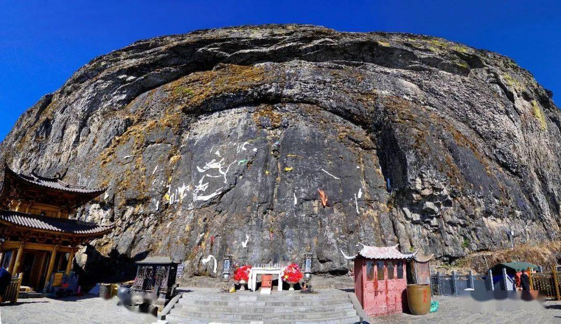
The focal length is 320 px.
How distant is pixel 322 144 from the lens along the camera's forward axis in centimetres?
2542

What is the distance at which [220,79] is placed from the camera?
103ft

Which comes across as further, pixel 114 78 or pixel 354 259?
pixel 114 78

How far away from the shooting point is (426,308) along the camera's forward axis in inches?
457

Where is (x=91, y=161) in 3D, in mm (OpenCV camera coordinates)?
(-16769, -69, 28172)

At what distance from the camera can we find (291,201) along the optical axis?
21828 mm

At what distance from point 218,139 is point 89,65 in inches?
836

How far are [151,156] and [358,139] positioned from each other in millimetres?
17154

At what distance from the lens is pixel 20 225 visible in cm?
1534

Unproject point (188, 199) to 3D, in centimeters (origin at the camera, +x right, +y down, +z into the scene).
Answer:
(-670, 270, 2311)

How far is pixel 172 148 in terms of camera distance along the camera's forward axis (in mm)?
27109

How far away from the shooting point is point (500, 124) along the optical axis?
95.3 ft

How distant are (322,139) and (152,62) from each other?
2001cm

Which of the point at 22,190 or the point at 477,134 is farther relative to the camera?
the point at 477,134

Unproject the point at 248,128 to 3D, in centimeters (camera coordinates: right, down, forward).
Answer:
(-271, -284, 2695)

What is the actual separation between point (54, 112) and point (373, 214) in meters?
35.2

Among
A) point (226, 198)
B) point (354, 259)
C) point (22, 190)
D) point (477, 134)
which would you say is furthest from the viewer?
point (477, 134)

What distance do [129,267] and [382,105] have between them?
887 inches

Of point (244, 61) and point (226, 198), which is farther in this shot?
point (244, 61)

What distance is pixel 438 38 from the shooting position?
34781 millimetres

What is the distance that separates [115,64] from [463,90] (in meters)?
36.1

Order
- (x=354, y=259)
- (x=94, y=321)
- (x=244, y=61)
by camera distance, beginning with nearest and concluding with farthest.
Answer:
(x=94, y=321)
(x=354, y=259)
(x=244, y=61)

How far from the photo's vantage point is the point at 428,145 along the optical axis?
23.8m
